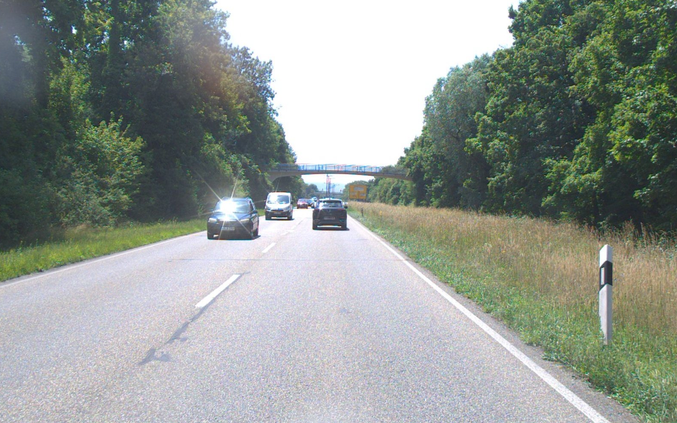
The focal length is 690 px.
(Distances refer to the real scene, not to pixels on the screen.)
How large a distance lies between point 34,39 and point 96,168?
32.6ft

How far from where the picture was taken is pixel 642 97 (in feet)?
74.3

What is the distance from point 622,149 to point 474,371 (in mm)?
21512

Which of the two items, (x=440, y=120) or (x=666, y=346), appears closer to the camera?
(x=666, y=346)

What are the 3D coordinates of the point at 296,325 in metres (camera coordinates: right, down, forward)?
(-0.51, 1.34, 8.56)

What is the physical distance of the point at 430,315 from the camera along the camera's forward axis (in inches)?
365

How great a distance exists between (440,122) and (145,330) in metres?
58.3

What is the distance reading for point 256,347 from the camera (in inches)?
282

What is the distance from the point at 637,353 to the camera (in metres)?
6.45

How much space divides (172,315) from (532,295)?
20.0 feet

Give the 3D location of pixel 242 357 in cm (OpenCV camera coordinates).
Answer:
(-93, 135, 672)

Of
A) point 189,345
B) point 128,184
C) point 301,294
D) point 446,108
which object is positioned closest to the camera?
point 189,345

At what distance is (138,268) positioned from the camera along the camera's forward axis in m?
15.1

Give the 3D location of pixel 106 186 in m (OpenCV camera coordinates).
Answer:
(-10.97, -1.13, 32.64)

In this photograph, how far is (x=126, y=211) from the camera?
108ft

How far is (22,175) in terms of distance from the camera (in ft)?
83.1

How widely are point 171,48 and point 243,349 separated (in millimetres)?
39042

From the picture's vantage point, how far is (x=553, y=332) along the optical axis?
24.4ft

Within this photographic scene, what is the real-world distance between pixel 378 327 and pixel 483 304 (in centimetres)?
243

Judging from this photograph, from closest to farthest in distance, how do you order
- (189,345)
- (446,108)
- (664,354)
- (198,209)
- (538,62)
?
(664,354)
(189,345)
(538,62)
(198,209)
(446,108)

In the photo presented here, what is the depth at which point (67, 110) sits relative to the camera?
35720 mm

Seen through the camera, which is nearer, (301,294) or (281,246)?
(301,294)

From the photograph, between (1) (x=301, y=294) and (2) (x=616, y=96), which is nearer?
(1) (x=301, y=294)
